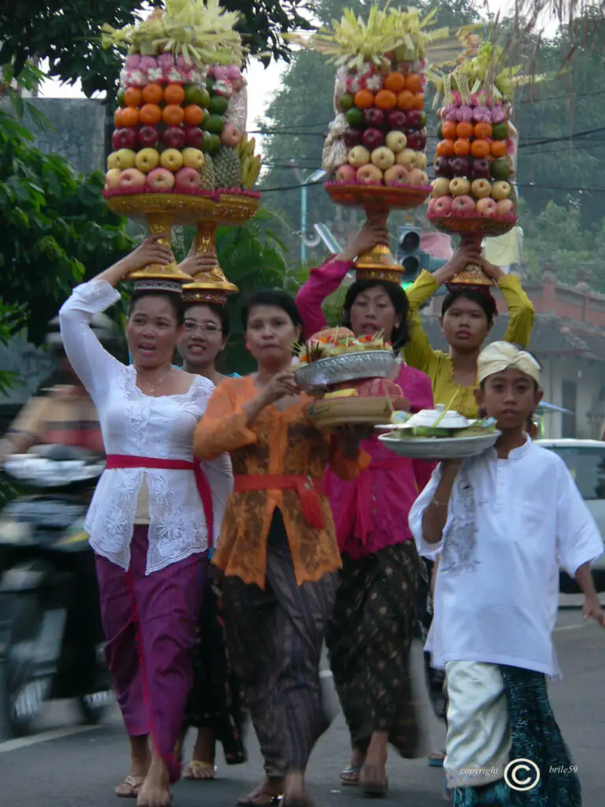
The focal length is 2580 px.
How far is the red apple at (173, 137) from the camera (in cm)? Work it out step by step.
Opposite edges: (161, 138), (184, 138)
True size ~ 10.7 cm
Apparent size = 184 - 161 = 23 px
Depth = focal length * true size / apparent size = 2580 * 10.7 / 23 = 1200.3 cm
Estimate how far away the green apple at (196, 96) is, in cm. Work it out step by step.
Opposite edges: (185, 96), (209, 96)
True size ~ 11.0 cm
Apparent size = 209 - 185 = 24 px
Depth = focal length * true size / apparent size = 2580 * 11.0 / 24 = 1182.5 cm
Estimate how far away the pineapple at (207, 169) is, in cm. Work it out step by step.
Opposite edges: (208, 154), (208, 190)
True size ~ 17.0 cm
Apparent size = 190 - 154 = 36 px
Depth = focal length * true size / apparent size = 2580 * 17.0 / 36 = 1218.3 cm
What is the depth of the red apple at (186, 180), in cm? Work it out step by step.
Opposite edges: (174, 178), (200, 178)
True size ~ 11.8 cm
Apparent size = 200 - 174 = 26 px
Depth = focal length * true size / apparent size = 2580 * 11.8 / 26 = 1170.9 cm
